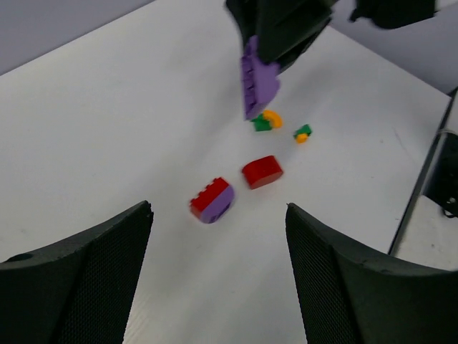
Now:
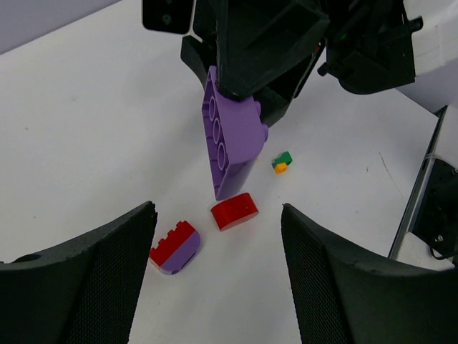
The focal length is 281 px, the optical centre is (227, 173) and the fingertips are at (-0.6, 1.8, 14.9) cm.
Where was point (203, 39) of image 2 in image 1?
[247, 1]
